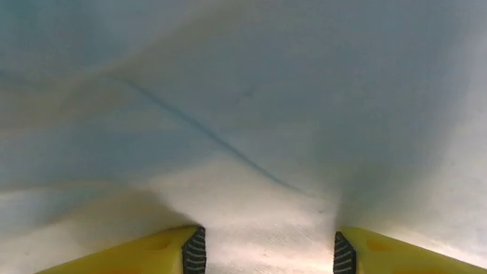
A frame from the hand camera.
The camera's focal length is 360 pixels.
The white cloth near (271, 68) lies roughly 4.9 cm from the fingertips.
